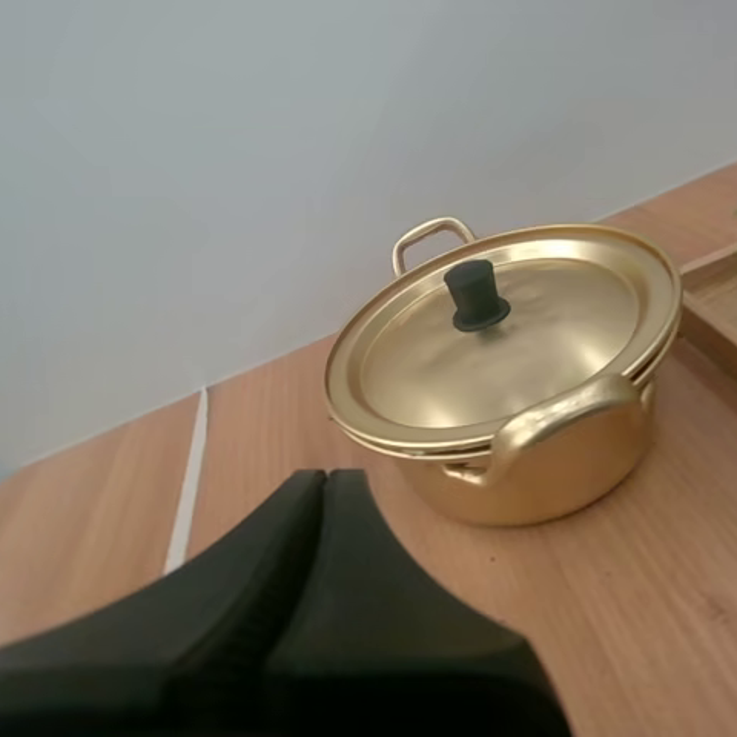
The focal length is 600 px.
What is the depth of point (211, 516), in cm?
36.5
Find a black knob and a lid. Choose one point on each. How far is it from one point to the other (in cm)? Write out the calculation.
Black knob: at (472, 295), depth ~ 26.7 cm
Lid: at (501, 329), depth ~ 26.5 cm
Difference in the image plane ~ 2.0 cm
Depth difference = 26.7 - 26.5 = 0.2 cm
Distance = sqrt(difference in the image plane**2 + depth difference**2) = sqrt(2.0**2 + 0.2**2) = 2.0 cm
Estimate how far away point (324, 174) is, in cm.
43.6
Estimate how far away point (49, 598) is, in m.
0.36
